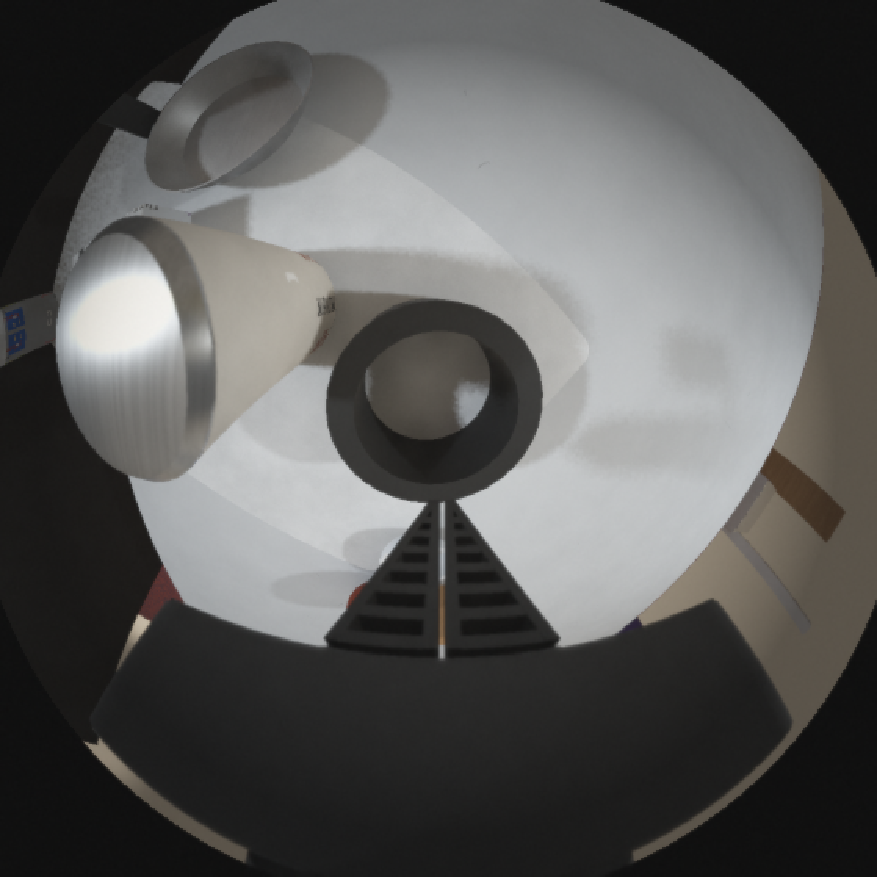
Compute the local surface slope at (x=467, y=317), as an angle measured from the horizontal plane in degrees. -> around 0°
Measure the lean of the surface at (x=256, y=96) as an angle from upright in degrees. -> around 90°
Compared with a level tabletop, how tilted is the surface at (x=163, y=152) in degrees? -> around 66°
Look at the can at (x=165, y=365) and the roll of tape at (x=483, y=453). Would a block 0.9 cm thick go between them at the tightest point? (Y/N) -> Y
